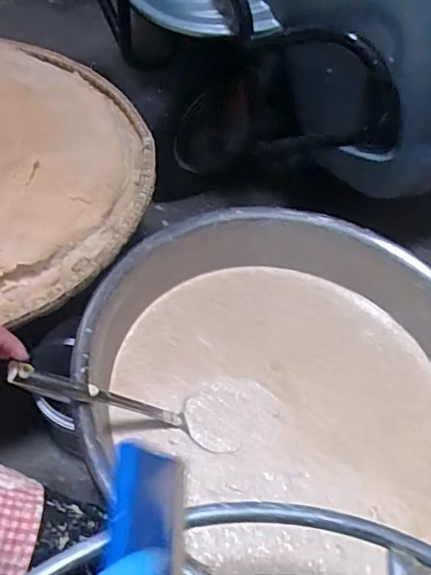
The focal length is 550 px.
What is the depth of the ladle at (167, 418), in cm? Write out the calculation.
Edge pixels: (6, 375), (234, 450)
Physical span ≈ 31.6 cm
Span in the image = √((234 - 6)² + (450 - 375)²) = 240 px
Distance from the camera = focal length · physical span / span in the image = 550 · 31.6 / 240 = 72.4 cm
